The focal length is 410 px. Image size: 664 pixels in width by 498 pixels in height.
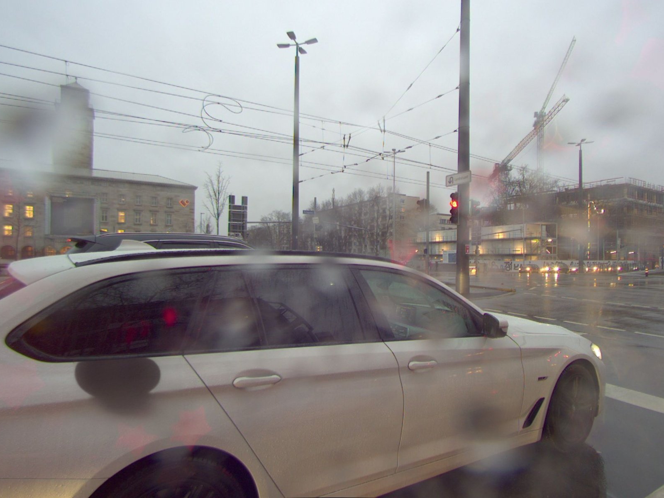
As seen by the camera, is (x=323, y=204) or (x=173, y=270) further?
(x=323, y=204)

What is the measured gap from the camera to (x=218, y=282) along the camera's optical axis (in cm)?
209

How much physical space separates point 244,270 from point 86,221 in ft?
176

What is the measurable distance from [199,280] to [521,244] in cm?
8055

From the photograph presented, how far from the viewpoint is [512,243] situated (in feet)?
249

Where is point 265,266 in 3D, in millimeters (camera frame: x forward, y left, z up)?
(2177, 352, -91)

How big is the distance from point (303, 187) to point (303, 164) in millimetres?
1257

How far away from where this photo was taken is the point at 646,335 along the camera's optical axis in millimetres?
7333

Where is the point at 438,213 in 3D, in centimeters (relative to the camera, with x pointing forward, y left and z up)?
(1518, -395, 129)

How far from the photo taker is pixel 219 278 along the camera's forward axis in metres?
2.10

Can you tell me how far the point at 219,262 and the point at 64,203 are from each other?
53.9 meters

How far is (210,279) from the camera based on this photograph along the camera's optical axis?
2.09 meters

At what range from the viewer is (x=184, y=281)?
1.99 meters

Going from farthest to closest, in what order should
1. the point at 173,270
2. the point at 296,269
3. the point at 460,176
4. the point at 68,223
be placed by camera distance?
the point at 68,223, the point at 460,176, the point at 296,269, the point at 173,270

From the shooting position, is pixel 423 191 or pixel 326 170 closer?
pixel 423 191

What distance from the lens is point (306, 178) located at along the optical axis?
23.2m

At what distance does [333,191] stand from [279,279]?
21.3 metres

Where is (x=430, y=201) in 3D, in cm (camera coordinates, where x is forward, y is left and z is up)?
(1515, -366, 171)

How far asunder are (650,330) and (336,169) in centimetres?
1755

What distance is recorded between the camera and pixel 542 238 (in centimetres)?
7328

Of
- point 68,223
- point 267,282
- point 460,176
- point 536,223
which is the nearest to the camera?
point 267,282

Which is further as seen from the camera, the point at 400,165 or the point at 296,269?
the point at 400,165

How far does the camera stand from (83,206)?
47.7 meters
